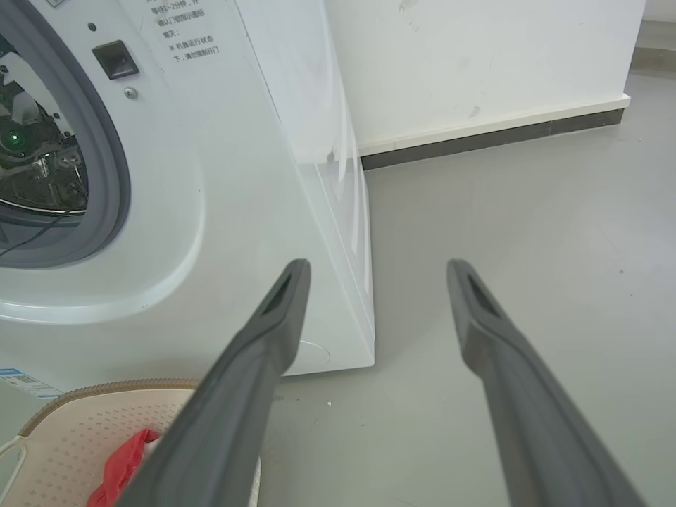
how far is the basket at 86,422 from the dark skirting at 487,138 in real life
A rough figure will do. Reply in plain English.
My estimate is 1.00 m.

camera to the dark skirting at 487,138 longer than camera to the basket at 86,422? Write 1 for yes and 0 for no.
1

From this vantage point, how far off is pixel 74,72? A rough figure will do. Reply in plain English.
Roughly 0.26 m from the viewpoint.

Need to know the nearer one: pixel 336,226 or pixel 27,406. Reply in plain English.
Pixel 336,226, it seems.

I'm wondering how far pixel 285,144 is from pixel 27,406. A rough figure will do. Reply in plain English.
I'd say 0.78 m.

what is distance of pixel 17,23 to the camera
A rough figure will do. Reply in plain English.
It's about 0.23 m away.

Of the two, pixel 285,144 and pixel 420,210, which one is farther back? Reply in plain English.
Pixel 420,210 is the more distant one.

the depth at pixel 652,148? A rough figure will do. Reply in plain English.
Its depth is about 0.74 m.

